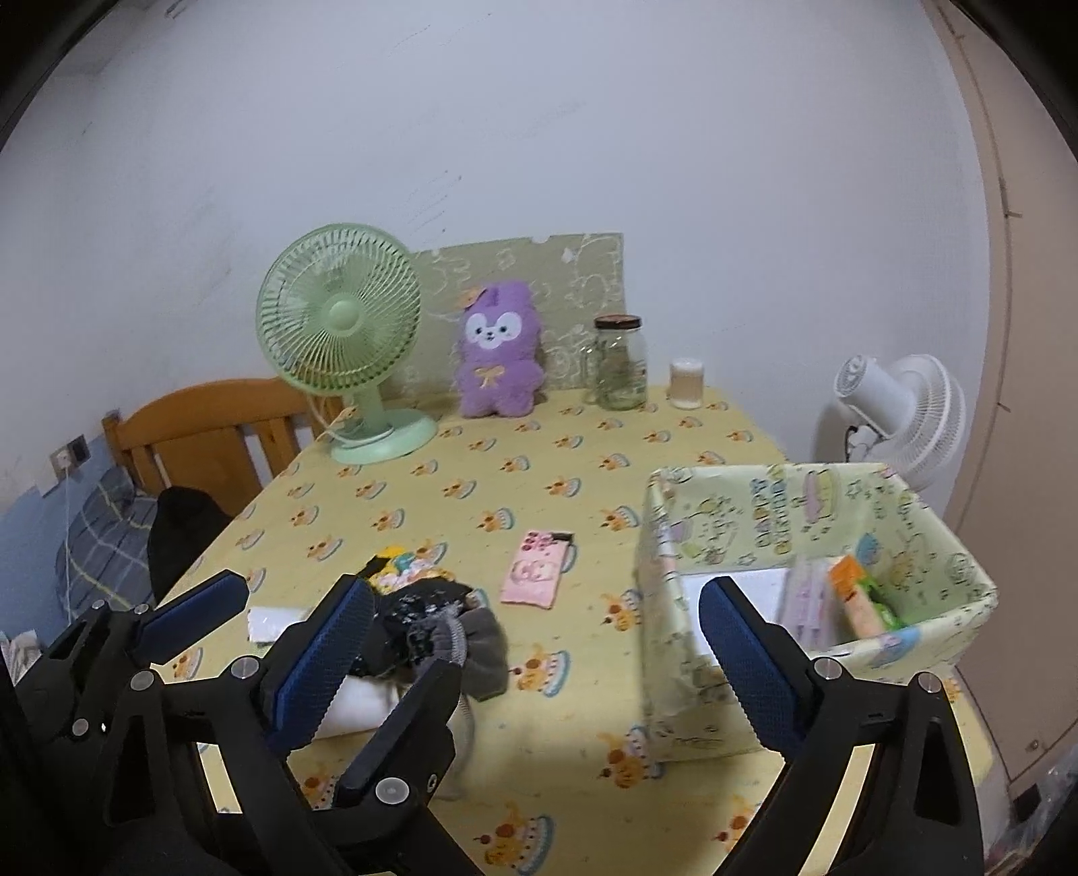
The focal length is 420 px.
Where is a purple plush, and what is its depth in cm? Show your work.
Pixel: (499, 375)
Edge pixels: (459, 348), (536, 348)
Size in the image = 536 - 459 = 77 px
Actual size: about 12.3 cm
Depth = focal length * actual size / size in the image = 420 * 12.3 / 77 = 67.1 cm
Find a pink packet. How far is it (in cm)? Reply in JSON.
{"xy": [533, 576], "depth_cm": 31.5}
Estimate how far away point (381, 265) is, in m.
0.434
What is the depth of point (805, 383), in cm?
71.1
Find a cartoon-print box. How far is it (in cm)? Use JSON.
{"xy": [713, 518], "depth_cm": 26.2}
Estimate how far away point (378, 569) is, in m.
0.311
